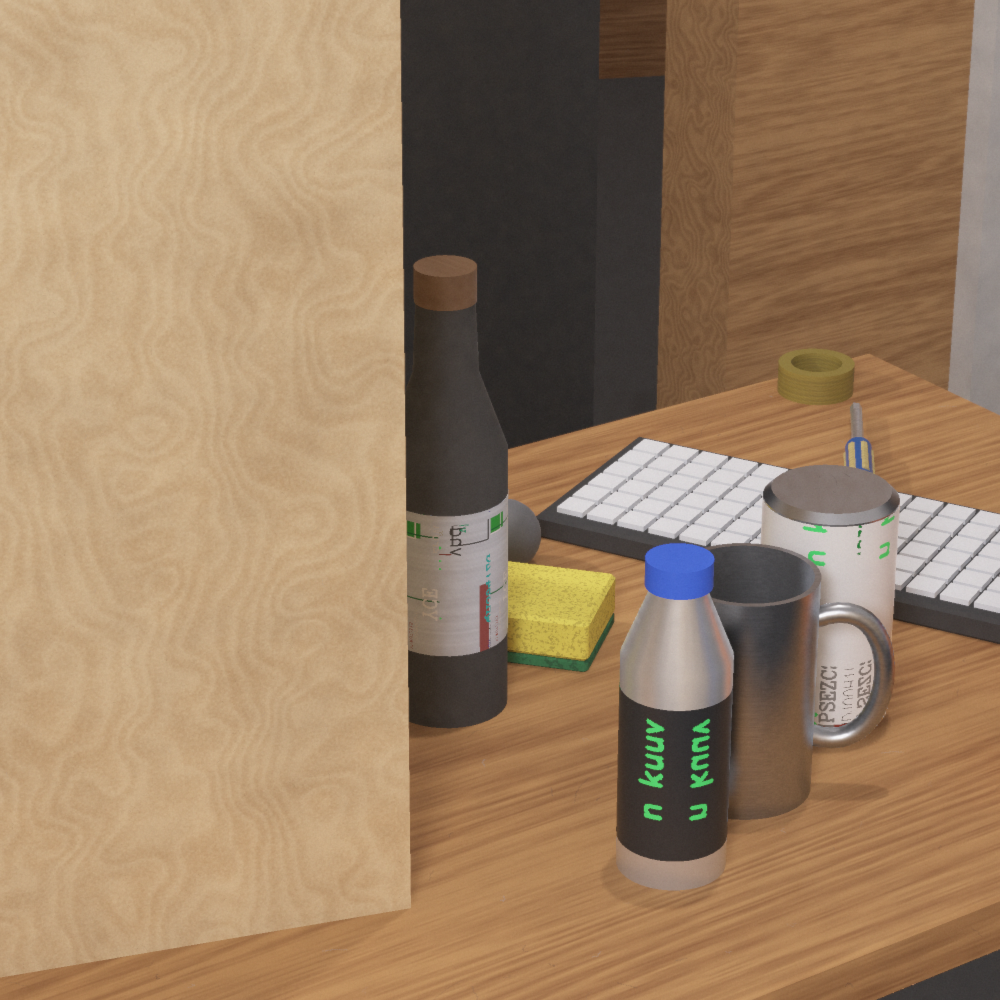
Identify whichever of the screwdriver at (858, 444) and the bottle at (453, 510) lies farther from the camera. The screwdriver
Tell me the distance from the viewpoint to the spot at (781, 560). About 141 centimeters
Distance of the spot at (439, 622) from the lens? About 146 centimeters
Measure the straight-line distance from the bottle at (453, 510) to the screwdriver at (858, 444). About 41 centimeters
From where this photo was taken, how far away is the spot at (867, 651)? About 145 centimeters
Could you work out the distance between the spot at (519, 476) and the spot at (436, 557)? About 32 centimeters
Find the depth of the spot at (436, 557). About 144 centimeters
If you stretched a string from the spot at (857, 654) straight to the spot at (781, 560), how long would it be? About 7 centimeters
